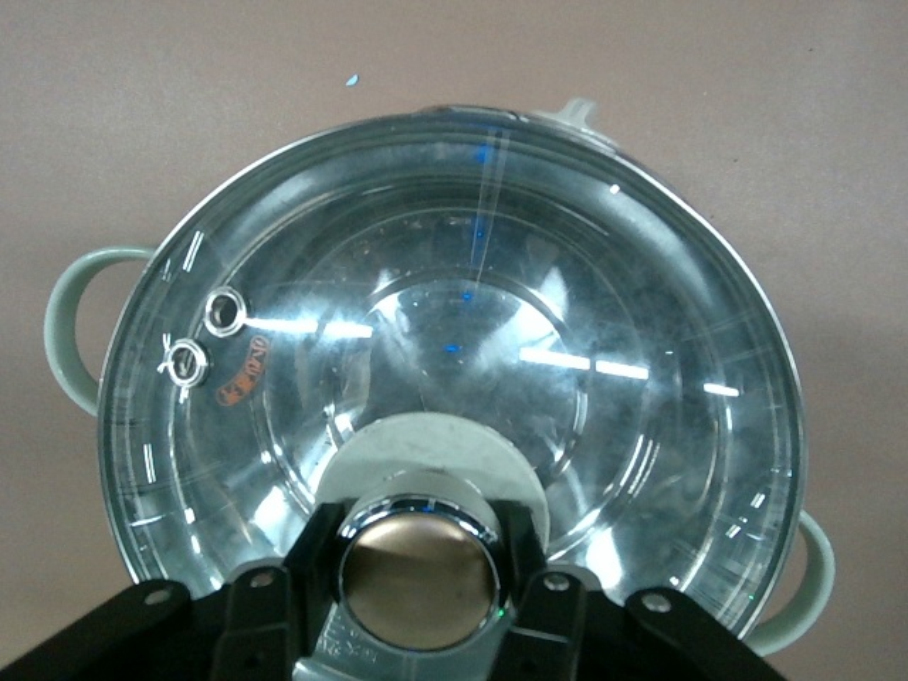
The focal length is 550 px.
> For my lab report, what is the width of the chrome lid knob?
3.7 cm
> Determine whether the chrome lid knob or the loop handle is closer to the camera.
the chrome lid knob
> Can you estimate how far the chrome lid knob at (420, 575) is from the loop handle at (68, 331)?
16.5 cm
